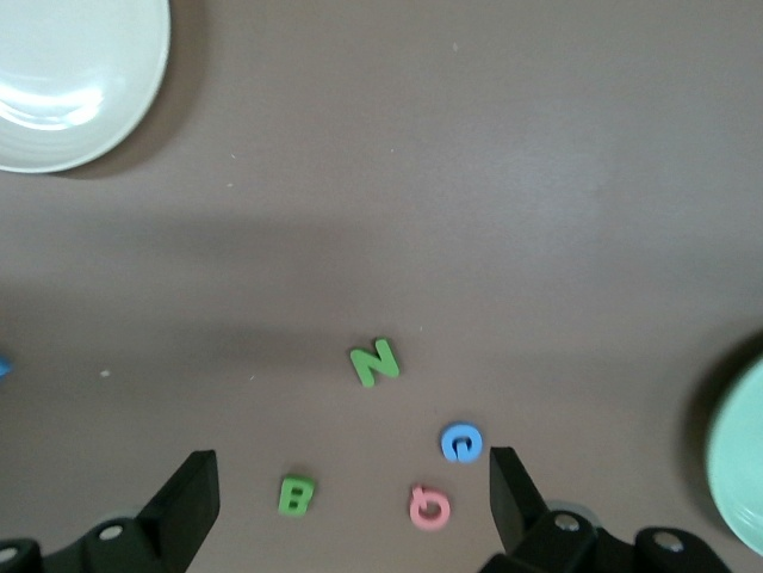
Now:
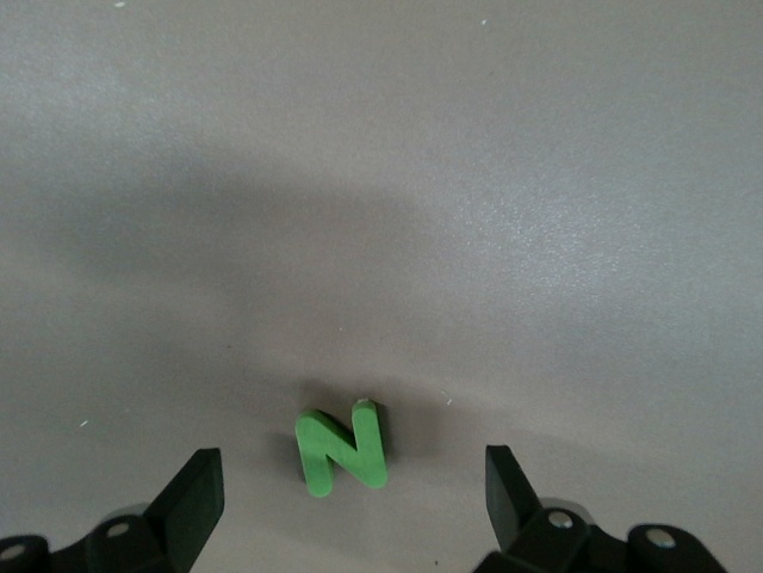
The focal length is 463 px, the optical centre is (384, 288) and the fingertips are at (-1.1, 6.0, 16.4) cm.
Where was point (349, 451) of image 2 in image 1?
[378, 362]
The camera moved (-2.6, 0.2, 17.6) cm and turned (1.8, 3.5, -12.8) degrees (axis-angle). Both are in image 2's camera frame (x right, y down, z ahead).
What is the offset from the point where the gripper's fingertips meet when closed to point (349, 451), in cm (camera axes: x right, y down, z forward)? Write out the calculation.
Same point in image 1: (378, 362)
Lens distortion: small
Without the rotation = (378, 362) rotated by (-1.8, -3.5, 12.8) degrees = (332, 371)
Parallax in y = 371 - 451 = -80 px
Pixels from centre = 371 - 288 = 83 px
Depth = (focal length * move down - pixels from centre * move ahead) / parallax = (463 * 0.2 - 83 * 17.6) / (-80) = (92.6 - 1460.8) / (-80) = -1368.2 / (-80) = 17.1 cm
Right of the camera = (x - centre x) * depth / focal length = (349 - 384) * 17.1 / 463 = -1.3 cm
Down from the camera = (y - centre y) * depth / focal length = (451 - 288) * 17.1 / 463 = 6.0 cm
Offset = (right, down, depth) - fingertips = (-1.3, 6.0, 17.1) - (-1.1, 6.0, 16.4) = (-0.2, 0.0, 0.7) cm
Would closing now pinch that exact spot? maybe
